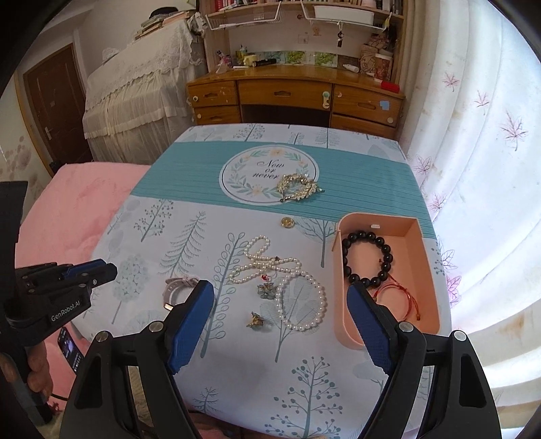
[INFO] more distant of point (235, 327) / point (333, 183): point (333, 183)
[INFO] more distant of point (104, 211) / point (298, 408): point (104, 211)
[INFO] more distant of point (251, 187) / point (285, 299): point (251, 187)
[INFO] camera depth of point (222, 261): 29.4 cm
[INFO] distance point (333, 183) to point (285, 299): 24.5 cm
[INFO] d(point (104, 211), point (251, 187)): 62.9 cm
